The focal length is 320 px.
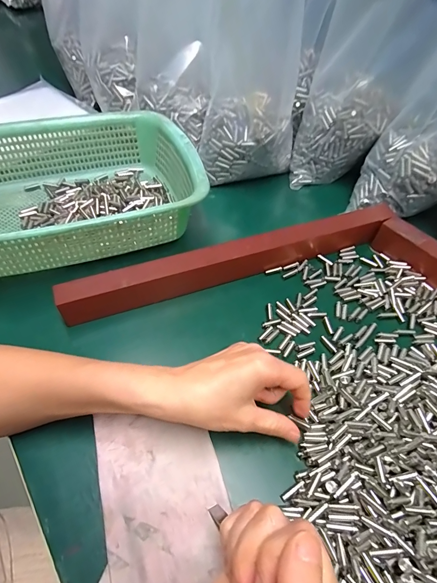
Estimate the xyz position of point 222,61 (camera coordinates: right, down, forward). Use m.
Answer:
(0.003, -0.297, 0.452)

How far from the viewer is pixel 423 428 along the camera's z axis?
254 mm

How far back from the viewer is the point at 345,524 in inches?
8.40

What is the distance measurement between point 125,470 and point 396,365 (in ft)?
0.858

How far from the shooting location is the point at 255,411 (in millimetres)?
232

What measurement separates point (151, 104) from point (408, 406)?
49.1cm

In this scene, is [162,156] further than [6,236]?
Yes

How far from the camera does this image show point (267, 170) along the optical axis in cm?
49.1

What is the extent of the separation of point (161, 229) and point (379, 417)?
0.955 feet

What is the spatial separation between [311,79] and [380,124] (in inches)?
5.07

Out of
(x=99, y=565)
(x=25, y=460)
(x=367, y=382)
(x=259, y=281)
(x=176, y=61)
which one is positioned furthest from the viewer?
(x=176, y=61)

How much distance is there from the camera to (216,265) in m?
0.346

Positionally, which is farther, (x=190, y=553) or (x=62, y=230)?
(x=62, y=230)

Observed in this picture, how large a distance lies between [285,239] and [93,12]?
52.4 centimetres

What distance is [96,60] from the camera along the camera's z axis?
56.1cm

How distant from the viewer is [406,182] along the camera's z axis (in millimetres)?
410

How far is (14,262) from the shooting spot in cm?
32.9

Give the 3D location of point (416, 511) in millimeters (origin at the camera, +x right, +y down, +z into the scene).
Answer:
(140, 157, 217)

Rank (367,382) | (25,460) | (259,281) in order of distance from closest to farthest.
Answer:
1. (25,460)
2. (367,382)
3. (259,281)

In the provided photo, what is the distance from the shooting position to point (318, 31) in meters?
0.469

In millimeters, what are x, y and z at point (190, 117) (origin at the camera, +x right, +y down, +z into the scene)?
(-42, -249, 494)

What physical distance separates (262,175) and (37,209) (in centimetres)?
32.1

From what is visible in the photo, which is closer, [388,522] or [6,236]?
[388,522]
